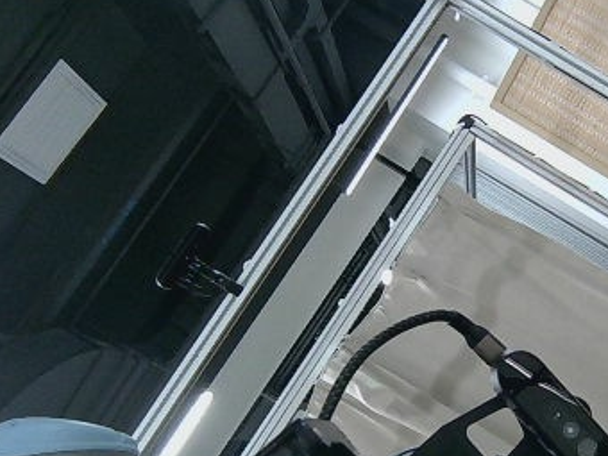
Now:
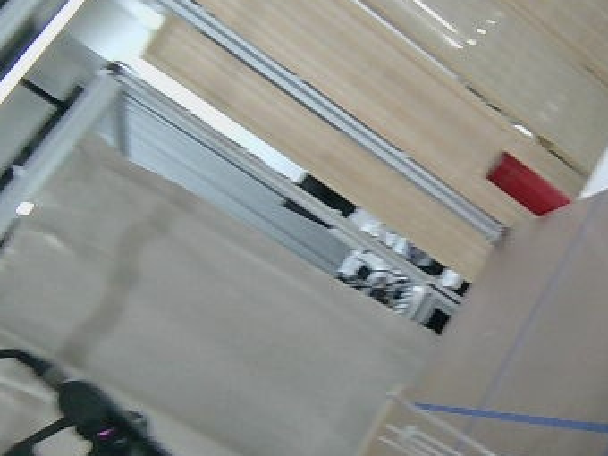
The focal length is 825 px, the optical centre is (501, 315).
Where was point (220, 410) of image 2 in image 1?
hidden
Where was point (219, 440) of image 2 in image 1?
out of view
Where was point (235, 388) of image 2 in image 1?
hidden
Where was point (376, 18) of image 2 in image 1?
out of view
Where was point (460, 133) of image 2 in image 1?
out of view
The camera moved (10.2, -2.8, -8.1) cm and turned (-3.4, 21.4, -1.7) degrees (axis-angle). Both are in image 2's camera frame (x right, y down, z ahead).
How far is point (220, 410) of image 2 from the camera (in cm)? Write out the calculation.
Match in image 1: hidden, so can't triangulate
Depth by eye ≈ 181.9 cm
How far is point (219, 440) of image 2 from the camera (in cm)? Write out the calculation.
Match in image 1: out of view, so can't triangulate
Depth by eye ≈ 181.0 cm
